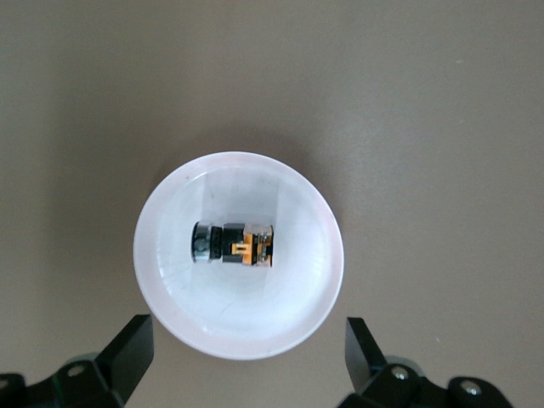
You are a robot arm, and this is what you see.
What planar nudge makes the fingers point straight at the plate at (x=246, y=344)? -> The move is 1.3 cm to the left and 8.3 cm down.
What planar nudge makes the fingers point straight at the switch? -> The move is 2.0 cm to the left and 1.6 cm up.
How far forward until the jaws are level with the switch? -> The switch is 10.5 cm ahead.
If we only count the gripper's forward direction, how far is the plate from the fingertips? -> About 12.9 cm along the axis.
